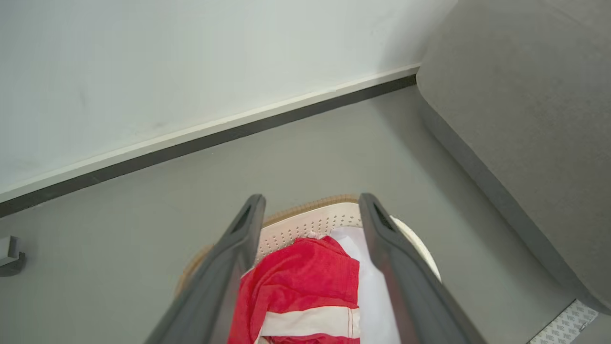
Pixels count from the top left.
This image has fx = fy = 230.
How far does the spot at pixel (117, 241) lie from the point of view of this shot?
Close to 444 mm.

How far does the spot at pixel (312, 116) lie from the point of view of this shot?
Close to 616 mm.

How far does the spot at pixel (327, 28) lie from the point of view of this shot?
Close to 441 mm.

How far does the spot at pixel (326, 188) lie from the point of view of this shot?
Close to 510 mm.

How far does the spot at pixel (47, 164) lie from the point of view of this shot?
Close to 426 mm.

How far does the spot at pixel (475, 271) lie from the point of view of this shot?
Close to 419 mm.

